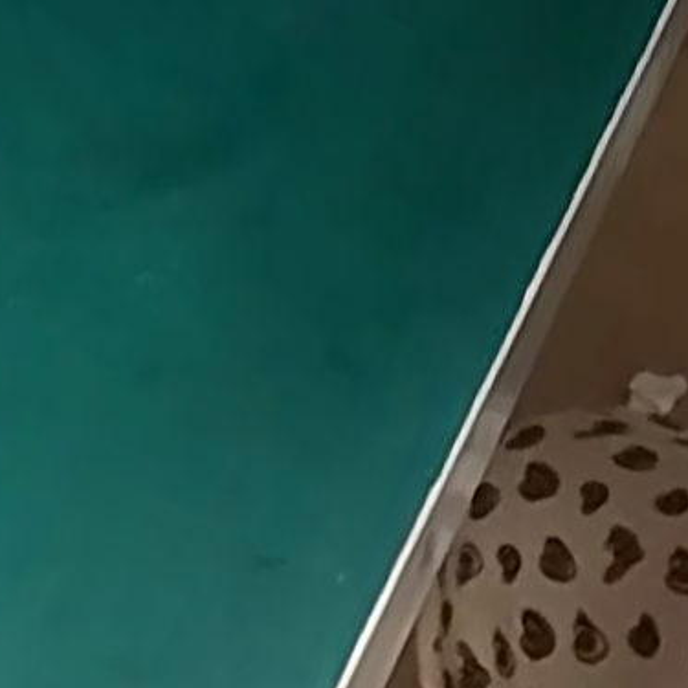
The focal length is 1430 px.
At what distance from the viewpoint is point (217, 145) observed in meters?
0.32

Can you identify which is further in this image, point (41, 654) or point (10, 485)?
point (10, 485)

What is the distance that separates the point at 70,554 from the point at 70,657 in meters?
0.02

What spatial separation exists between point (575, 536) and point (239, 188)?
10.70 inches

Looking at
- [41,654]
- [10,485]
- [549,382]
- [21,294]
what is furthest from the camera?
[549,382]

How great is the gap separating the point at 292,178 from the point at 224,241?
0.80 inches

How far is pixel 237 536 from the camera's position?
25.4 centimetres

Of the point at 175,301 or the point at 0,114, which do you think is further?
the point at 0,114

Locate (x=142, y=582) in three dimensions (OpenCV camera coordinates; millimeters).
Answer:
(-34, 40, 250)

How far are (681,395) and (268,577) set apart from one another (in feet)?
2.80

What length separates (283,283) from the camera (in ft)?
0.95

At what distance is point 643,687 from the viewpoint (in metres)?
0.49

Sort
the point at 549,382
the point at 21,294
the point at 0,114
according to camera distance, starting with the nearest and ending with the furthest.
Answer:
the point at 21,294 → the point at 0,114 → the point at 549,382

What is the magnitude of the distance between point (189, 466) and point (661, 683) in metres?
0.28

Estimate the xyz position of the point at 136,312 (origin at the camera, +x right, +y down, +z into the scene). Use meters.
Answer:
(-0.042, -0.006, 0.293)

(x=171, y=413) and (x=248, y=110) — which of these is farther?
(x=248, y=110)

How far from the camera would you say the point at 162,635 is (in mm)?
244

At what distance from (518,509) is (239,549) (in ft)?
1.04

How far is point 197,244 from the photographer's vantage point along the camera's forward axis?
0.30 metres

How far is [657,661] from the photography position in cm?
49.2

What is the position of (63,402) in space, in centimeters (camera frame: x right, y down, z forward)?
(-5.3, 1.1, 28.0)

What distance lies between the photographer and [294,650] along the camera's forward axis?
240 mm

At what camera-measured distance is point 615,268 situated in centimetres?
105.7
